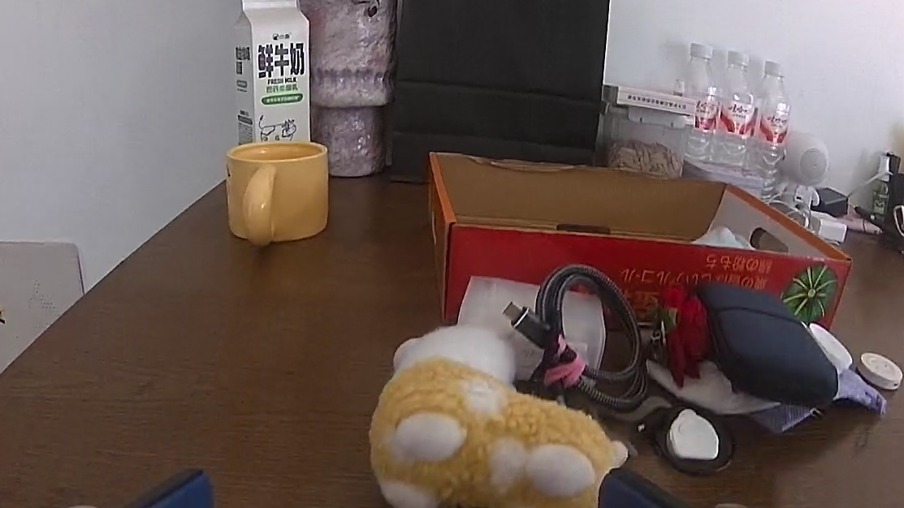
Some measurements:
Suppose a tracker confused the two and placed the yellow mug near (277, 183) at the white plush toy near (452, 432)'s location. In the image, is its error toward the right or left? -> right
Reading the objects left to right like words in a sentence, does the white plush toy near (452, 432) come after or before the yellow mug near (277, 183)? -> after
